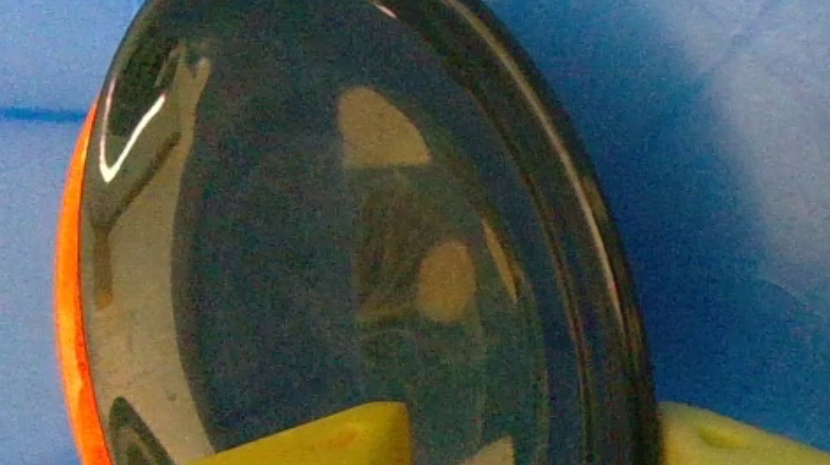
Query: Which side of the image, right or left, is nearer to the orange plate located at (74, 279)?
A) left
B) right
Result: A
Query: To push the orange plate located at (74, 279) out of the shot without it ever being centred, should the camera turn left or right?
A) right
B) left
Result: A
